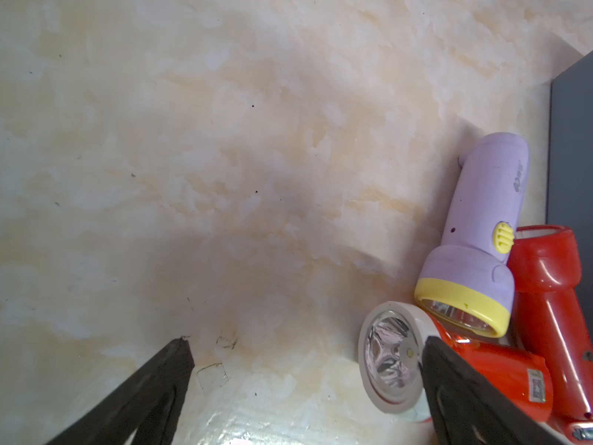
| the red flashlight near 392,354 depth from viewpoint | 12.0 cm |
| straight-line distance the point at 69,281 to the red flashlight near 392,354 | 15.0 cm |
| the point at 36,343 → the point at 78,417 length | 3.3 cm |
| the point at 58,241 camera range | 11.2 cm |
